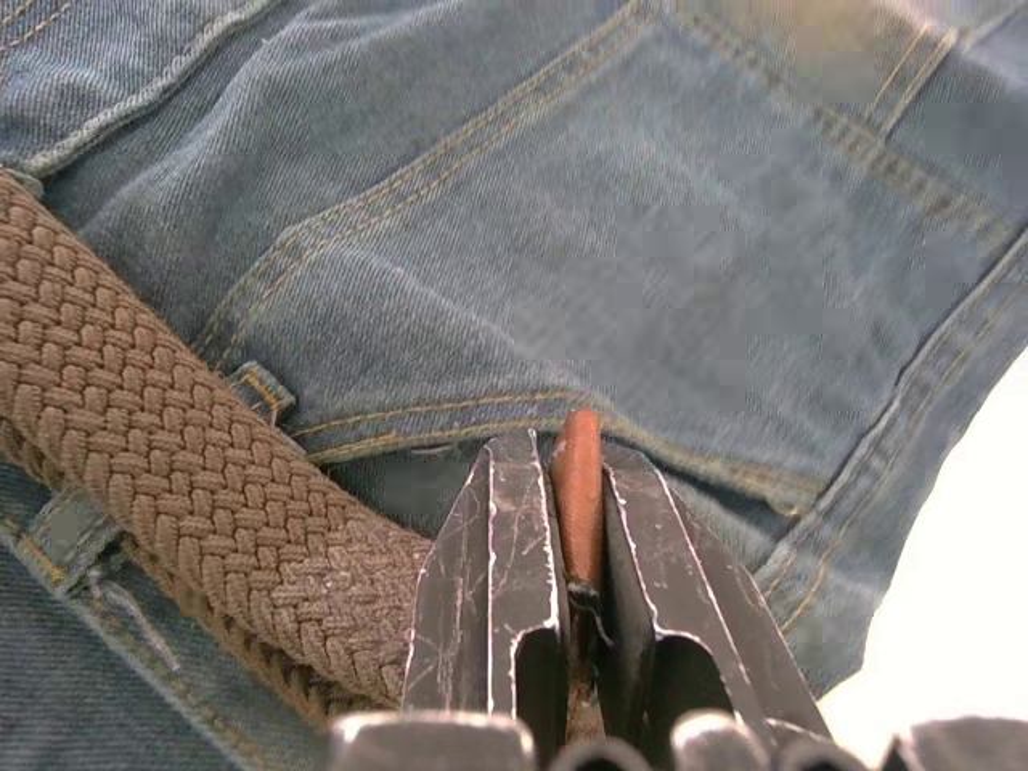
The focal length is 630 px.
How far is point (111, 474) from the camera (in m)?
0.101
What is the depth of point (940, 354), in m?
0.182
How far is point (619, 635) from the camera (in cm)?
6.7
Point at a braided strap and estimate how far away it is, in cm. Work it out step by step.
Pixel: (113, 410)
Opposite edges: (120, 525), (233, 396)
Size in pixels = sqrt((233 - 120)**2 + (525 - 396)**2) = 171 px
Actual size ~ 2.8 cm
Distance from the camera = focal length * actual size / size in pixels = 630 * 2.8 / 171 = 10.3 cm
